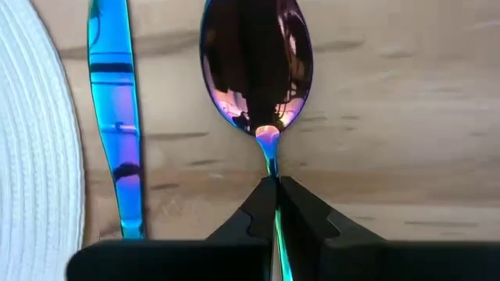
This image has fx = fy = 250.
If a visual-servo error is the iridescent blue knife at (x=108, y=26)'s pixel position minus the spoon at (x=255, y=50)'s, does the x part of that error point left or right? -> Left
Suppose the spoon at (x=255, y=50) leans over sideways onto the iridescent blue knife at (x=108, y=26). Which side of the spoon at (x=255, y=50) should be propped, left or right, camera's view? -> Left
